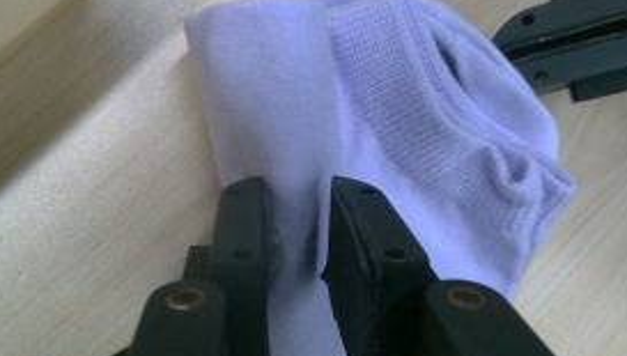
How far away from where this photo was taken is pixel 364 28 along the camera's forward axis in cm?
10.6

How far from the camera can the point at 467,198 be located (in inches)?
4.52

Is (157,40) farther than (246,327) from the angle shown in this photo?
Yes

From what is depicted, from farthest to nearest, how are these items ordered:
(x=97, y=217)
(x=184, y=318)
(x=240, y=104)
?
(x=97, y=217), (x=240, y=104), (x=184, y=318)

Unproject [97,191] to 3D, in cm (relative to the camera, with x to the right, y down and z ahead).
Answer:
(-5.3, 0.3, 11.6)

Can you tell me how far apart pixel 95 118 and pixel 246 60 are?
0.156ft

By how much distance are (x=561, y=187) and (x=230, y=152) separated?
0.229 ft

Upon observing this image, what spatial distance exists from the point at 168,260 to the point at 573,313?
0.439 feet

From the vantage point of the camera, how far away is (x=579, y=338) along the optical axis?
0.175 m

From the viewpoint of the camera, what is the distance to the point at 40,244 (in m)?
0.110

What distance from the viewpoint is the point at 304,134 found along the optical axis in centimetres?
9.8

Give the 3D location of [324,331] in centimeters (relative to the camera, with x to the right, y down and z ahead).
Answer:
(0.2, 3.3, 10.6)

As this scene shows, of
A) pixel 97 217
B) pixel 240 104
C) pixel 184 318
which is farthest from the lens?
pixel 97 217

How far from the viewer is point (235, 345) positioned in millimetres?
72

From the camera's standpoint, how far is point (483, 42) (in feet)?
0.373

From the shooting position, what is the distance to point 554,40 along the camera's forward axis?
0.139 metres

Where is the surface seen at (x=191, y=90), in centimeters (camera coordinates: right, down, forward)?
(-3.2, -2.3, 12.7)

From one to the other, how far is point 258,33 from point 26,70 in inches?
2.40

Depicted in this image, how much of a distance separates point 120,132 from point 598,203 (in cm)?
15.7

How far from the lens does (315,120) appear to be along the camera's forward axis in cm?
9.8

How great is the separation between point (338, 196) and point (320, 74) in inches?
0.96

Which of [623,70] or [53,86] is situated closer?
[53,86]

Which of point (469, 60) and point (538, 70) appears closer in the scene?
point (469, 60)
